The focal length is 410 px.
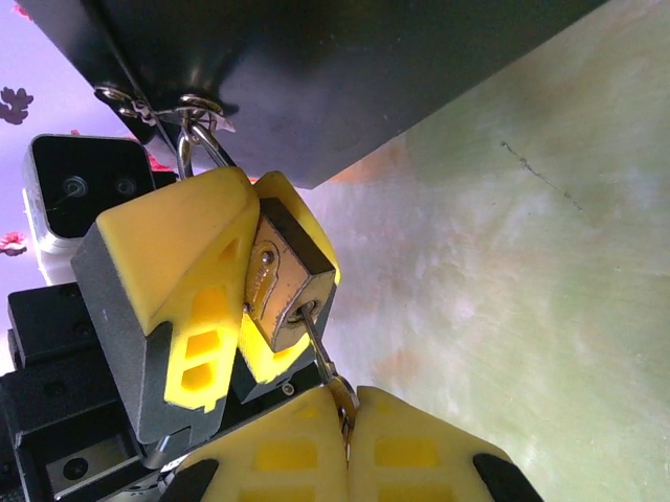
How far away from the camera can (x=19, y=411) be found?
0.112m

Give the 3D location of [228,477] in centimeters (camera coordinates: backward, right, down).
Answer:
(-5.9, -1.6, 3.3)

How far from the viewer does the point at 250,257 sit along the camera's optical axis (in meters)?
0.096

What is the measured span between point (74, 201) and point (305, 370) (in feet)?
0.350

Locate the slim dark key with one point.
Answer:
(318,345)

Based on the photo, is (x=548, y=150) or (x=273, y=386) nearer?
(x=548, y=150)

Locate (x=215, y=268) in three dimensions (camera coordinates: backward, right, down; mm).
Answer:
(-91, -28, 4)

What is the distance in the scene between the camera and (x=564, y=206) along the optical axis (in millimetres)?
106

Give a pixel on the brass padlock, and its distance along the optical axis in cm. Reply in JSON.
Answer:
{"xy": [282, 282], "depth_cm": 9.0}

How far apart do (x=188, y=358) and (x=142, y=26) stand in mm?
74

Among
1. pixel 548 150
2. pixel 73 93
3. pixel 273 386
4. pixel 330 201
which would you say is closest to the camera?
pixel 548 150

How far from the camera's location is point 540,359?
0.117 m

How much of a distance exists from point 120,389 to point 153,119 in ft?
0.252

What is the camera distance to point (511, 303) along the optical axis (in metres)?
0.129

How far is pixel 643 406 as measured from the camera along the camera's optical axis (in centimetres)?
8.8

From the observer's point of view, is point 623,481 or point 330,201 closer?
point 623,481

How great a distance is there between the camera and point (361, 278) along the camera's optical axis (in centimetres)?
27.7

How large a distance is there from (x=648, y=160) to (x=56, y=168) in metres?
0.181

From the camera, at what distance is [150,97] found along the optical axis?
10.8 cm
